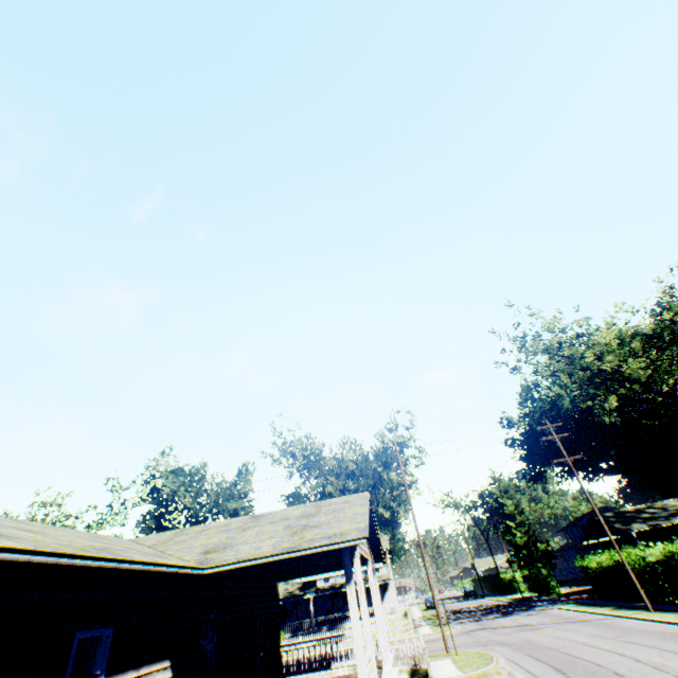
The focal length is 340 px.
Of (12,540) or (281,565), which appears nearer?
(12,540)

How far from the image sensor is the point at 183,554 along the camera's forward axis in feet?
34.3

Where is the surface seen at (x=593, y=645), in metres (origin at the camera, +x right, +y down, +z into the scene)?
(11.44, 13.77, 15.22)

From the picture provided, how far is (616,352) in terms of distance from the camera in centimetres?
3388

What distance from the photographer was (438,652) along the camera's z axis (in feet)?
66.1

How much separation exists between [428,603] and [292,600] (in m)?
22.3

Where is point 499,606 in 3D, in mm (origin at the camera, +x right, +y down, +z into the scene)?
(18375, 30625, 38812)

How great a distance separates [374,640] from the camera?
29.2 metres

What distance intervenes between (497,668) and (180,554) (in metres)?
14.2

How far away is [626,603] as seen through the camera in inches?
952

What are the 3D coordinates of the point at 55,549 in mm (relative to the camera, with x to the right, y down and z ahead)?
(-4359, 3235, 5215)

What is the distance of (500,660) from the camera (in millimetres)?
15625

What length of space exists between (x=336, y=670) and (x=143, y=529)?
279 ft

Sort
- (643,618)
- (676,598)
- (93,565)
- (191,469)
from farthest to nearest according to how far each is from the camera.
(191,469), (676,598), (643,618), (93,565)

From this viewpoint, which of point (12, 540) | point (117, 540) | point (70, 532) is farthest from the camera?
point (117, 540)

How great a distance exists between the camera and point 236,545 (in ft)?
33.8

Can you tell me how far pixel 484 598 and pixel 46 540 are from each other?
68.5m

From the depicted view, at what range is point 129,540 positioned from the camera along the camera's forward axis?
1362 centimetres

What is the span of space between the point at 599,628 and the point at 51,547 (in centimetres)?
2593

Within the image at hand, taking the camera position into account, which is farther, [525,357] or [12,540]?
[525,357]

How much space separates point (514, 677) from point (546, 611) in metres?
21.3

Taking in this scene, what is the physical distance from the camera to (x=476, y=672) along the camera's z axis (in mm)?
14336

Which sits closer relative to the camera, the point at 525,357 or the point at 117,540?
the point at 117,540
